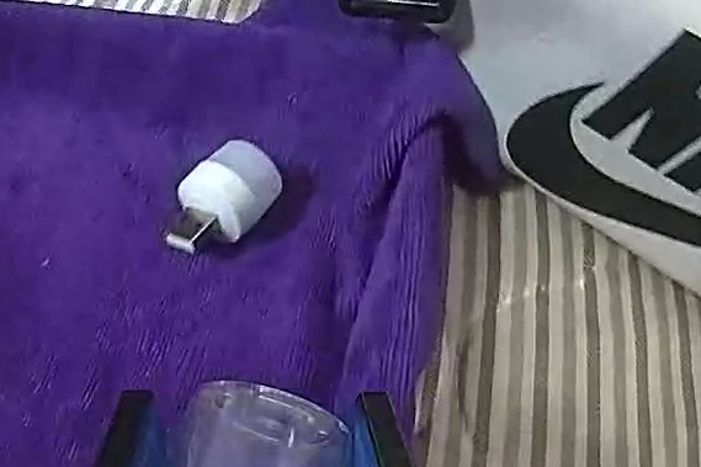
Question: With pixel x increasing to the right, is the image centre's x minus the white charger's x-coordinate positive or negative?
[a] positive
[b] negative
Answer: a

Question: Suppose the robot wants the white charger to leave its view as fast as possible. Should it rotate the camera right or left?
[a] left
[b] right
Answer: b

